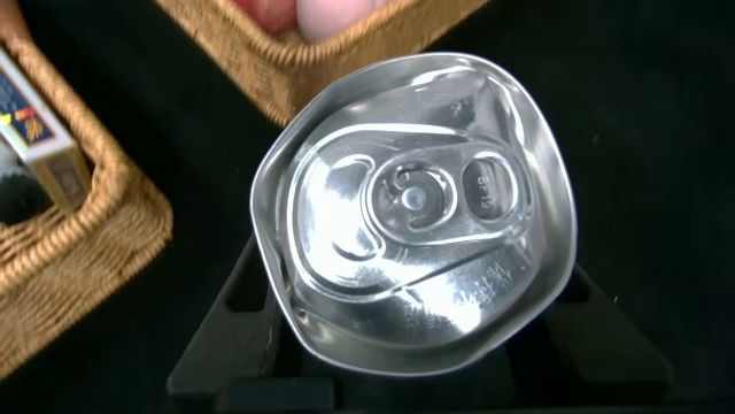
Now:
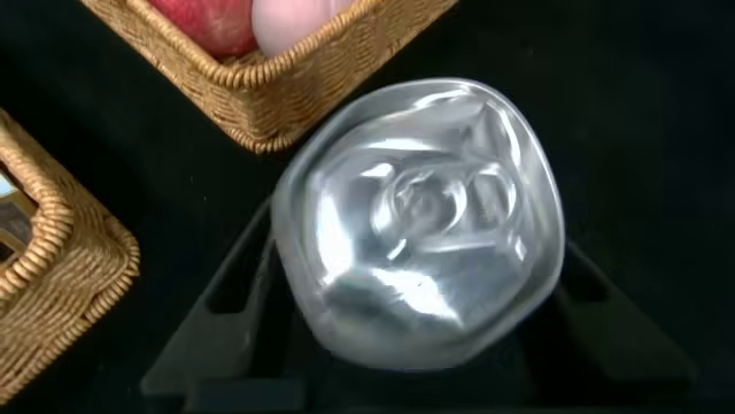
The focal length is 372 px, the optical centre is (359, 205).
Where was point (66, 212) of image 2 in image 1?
[125, 167]
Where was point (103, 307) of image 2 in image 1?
[138, 266]
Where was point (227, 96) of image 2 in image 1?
[273, 71]
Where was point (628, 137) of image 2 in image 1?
[636, 148]
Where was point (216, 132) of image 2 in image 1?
[249, 107]
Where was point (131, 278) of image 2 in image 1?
[164, 241]
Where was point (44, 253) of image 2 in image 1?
[106, 206]
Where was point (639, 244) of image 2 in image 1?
[638, 248]
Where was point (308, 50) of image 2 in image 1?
[356, 35]
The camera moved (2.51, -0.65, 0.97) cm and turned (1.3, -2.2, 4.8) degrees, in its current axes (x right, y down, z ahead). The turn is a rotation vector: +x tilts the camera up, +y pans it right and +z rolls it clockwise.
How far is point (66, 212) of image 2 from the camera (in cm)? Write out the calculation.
In image 1: (125, 167)
Lens distortion: small
With the camera's turn undone = (125, 167) rotated by (-1.3, 2.2, -4.8) degrees = (143, 195)
Parallax in x = 143 - 66 = 77 px
Pixels from centre = 143 - 359 = -216 px
Depth = (focal length × move right - pixels from centre × move ahead) / parallax = (372 × 2.51 - (-216) × 0.97) / 77 = (933.72 - (-209.52)) / 77 = 1143.24 / 77 = 14.8 cm
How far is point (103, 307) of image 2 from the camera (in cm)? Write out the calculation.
In image 1: (138, 266)
Lens distortion: small
With the camera's turn undone = (138, 266) rotated by (-1.3, 2.2, -4.8) degrees = (162, 291)
Parallax in x = 162 - 103 = 59 px
Pixels from centre = 162 - 359 = -197 px
Depth = (focal length × move right - pixels from centre × move ahead) / parallax = (372 × 2.51 - (-197) × 0.97) / 59 = (933.72 - (-191.09)) / 59 = 1124.81 / 59 = 19.1 cm
